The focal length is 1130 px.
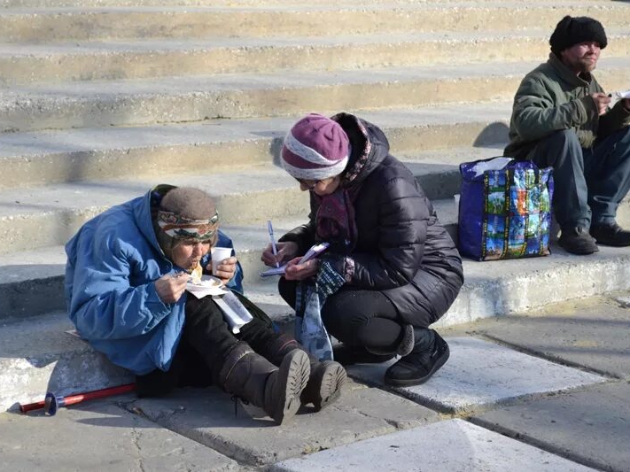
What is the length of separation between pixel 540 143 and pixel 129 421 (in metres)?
2.89

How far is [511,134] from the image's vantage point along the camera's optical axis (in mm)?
6112

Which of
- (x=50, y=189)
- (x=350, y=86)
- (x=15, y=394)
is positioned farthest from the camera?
(x=350, y=86)

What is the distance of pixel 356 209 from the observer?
4.35 meters

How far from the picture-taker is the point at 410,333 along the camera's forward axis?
14.3 feet

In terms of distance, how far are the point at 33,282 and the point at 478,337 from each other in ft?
6.39

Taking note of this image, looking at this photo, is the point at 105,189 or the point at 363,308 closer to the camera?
the point at 363,308

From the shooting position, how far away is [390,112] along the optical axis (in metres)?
7.04

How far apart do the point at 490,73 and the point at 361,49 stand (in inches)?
36.7

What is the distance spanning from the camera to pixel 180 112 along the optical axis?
633cm

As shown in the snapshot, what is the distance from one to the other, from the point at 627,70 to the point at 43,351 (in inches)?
213

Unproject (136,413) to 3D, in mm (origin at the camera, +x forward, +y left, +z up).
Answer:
(4075, 642, -639)

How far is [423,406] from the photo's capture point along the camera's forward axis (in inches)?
164

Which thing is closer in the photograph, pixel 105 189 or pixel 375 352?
pixel 375 352

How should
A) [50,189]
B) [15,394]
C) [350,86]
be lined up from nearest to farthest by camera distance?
[15,394]
[50,189]
[350,86]

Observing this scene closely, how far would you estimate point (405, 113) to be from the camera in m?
7.05

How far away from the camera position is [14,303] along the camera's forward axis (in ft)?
14.8

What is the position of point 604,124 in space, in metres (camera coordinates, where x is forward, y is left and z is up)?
(6.21, -1.59, 0.61)

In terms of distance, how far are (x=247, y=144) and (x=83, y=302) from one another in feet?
7.38

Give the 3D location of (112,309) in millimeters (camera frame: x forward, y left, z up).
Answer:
(3934, 706, -256)

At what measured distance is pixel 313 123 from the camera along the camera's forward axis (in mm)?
4199

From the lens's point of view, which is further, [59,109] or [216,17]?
[216,17]

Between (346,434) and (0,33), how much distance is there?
12.5ft
